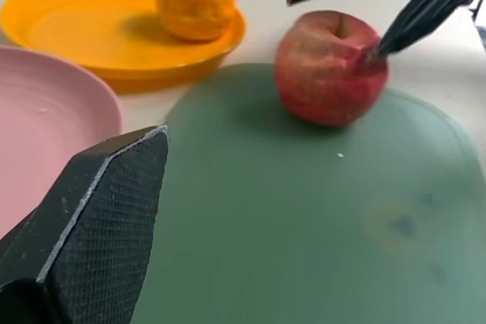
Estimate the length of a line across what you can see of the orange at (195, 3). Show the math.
Real size ≈ 6.4 cm
Edges: (157, 3), (234, 3)
Size in the image = 234 − 157 = 77 px
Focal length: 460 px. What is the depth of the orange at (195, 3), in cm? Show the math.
Distance = focal length × real size / size in the image = 460 × 6.4 / 77 = 38.2 cm
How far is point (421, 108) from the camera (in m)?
0.354
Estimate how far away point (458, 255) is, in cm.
23.7
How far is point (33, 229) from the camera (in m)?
0.061
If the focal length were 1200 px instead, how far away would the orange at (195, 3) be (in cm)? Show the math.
Distance = focal length × real size / size in the image = 1200 × 6.4 / 77 = 99.7 cm
